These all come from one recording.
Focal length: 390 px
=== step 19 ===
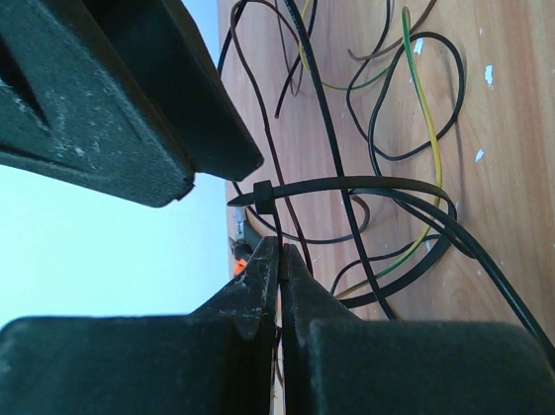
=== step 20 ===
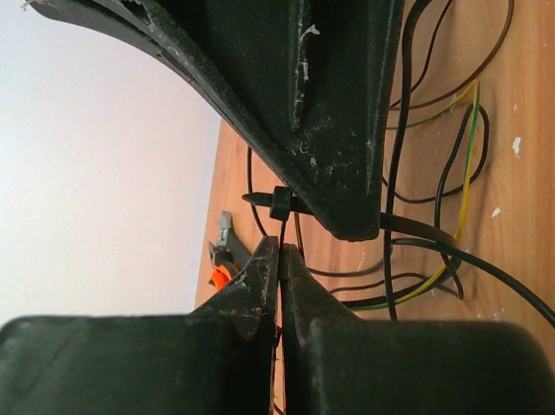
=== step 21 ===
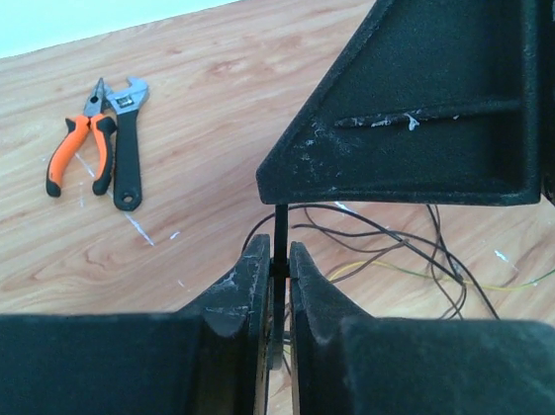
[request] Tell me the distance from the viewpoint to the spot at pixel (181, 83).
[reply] 46.5 cm
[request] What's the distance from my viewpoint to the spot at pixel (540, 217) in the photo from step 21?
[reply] 37.1 cm
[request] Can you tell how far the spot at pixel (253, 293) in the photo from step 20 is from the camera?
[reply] 9.2 cm
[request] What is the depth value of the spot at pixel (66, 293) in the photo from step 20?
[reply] 58.9 cm
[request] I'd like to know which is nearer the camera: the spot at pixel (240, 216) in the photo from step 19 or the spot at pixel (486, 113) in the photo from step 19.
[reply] The spot at pixel (486, 113) in the photo from step 19
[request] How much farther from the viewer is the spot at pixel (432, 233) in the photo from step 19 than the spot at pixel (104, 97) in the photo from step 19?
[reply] 7.7 cm
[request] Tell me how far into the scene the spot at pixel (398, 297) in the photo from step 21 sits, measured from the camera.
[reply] 31.1 cm
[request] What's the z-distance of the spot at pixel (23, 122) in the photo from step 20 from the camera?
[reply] 59.3 cm
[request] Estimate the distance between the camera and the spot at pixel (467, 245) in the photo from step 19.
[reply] 12.9 cm
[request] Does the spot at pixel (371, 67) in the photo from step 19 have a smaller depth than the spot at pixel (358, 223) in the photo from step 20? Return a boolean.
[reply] False
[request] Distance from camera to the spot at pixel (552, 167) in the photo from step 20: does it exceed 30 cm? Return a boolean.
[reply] False
